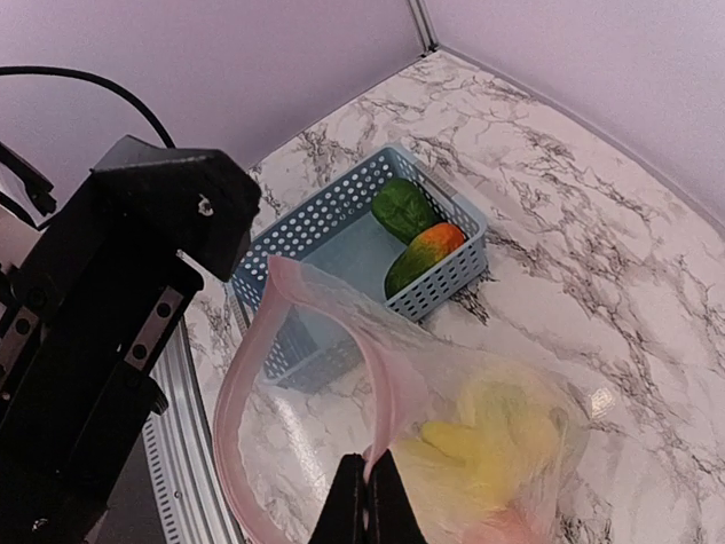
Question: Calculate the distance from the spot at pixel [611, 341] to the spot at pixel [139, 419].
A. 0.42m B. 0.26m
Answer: A

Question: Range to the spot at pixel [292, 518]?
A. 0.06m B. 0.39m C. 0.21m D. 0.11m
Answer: B

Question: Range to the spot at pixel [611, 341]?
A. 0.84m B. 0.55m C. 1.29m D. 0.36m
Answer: D

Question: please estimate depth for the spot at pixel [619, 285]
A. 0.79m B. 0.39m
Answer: B

